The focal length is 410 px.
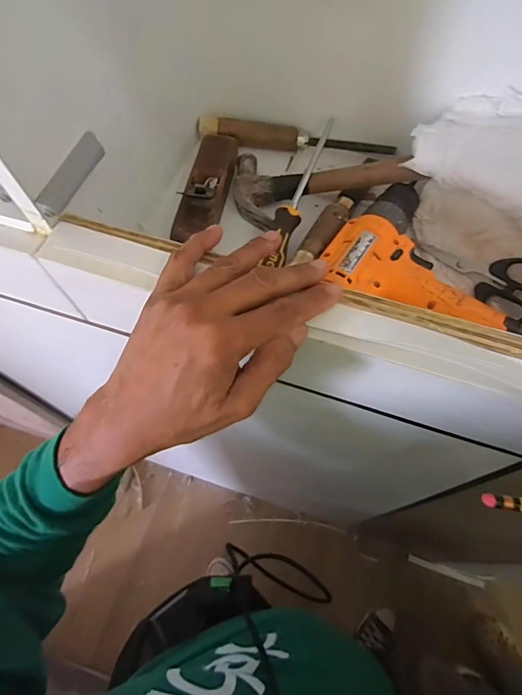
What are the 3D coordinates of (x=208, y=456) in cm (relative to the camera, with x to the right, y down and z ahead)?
(-17.8, 37.7, 145.6)

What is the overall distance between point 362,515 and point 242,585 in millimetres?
880

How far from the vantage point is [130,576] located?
135.2cm

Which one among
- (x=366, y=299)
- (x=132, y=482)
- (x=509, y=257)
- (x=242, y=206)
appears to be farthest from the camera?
(x=132, y=482)

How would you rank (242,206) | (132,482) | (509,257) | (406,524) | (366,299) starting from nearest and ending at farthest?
1. (366,299)
2. (509,257)
3. (242,206)
4. (406,524)
5. (132,482)

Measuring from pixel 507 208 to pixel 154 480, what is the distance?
54.02 inches

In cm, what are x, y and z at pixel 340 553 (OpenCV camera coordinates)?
(25.6, 65.7, 131.5)

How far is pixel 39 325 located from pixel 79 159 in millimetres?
605

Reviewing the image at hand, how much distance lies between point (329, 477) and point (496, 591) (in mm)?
649

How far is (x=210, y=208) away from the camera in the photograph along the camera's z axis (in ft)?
1.391

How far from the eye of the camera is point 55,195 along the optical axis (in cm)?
30.9

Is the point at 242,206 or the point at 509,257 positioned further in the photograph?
the point at 242,206

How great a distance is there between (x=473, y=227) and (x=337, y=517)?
1162 millimetres

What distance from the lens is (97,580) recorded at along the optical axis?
1.337 m

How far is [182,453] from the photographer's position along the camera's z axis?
1.460 meters

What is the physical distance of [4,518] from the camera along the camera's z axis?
1.077 feet

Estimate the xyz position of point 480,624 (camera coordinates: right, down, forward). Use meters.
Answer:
(0.629, 0.791, 1.159)

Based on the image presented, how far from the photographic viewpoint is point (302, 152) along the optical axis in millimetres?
485

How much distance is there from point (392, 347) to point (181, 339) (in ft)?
0.469

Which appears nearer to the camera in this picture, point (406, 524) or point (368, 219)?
point (368, 219)

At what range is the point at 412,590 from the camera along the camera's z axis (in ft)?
3.970

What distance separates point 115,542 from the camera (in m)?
1.382

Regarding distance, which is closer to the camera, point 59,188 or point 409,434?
point 59,188
